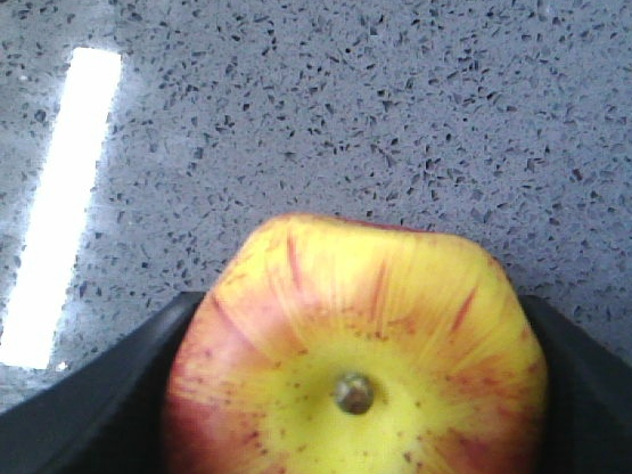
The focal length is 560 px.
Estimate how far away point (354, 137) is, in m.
0.155
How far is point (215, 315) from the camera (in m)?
0.092
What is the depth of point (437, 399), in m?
0.091
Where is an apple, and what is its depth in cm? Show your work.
Location: (355, 373)
Edge pixels: (179, 349), (540, 349)
Size in the image = 540 - 179 = 361 px
Actual size ≈ 5.9 cm
Depth = focal length × actual size / size in the image = 560 × 5.9 / 361 = 9.2 cm
